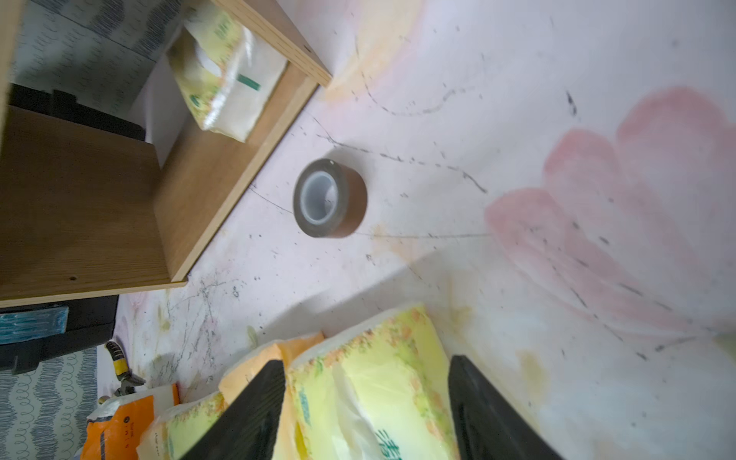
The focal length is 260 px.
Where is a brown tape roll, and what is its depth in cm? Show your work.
Position in the image: (331, 194)
Endpoints: (293, 198), (367, 198)
Span in pixels = 367 - 293 = 74 px
True span ≈ 6.0 cm
Depth = focal length * true span / span in pixels = 260 * 6.0 / 74 = 21.1 cm
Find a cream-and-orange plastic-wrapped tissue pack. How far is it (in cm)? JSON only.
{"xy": [366, 384], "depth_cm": 13.5}
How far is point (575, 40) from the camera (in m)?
0.14
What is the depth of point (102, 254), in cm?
29.6
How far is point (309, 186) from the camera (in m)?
0.20
